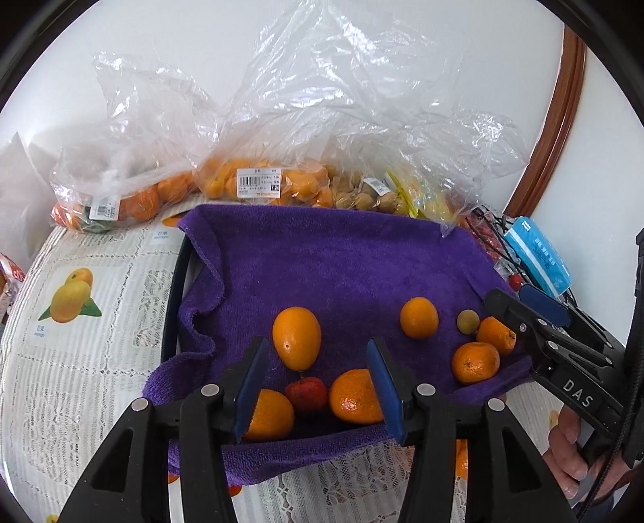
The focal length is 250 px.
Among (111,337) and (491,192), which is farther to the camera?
(491,192)

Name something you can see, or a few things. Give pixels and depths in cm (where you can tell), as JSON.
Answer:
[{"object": "lace tablecloth", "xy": [89, 362]}, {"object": "purple towel", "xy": [342, 266], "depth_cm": 24.1}, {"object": "kumquat", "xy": [297, 337], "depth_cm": 14.8}, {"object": "strawberry", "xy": [306, 395], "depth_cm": 13.0}]

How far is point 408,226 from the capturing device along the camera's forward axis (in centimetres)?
27.8

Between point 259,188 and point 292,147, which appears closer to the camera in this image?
point 292,147

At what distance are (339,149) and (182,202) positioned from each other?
20.4 centimetres

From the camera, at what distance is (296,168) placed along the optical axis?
0.264m

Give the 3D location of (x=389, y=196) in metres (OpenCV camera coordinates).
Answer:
(0.095, -0.111, 0.308)

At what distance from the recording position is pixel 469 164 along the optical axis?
166 millimetres

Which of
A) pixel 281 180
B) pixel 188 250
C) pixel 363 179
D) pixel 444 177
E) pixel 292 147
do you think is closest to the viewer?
pixel 188 250

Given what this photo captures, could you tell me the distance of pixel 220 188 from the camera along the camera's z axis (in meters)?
0.273

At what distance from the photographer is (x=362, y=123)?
0.220 metres

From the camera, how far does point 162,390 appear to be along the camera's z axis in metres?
0.099

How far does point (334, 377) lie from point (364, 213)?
17.4 cm

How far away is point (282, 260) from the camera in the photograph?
0.229m

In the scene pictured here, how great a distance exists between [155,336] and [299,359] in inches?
4.33

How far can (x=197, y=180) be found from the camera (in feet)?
0.847

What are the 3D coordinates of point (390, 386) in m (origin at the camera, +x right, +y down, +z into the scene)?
(0.026, 0.039, 0.081)

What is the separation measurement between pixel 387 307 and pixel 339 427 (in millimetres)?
116
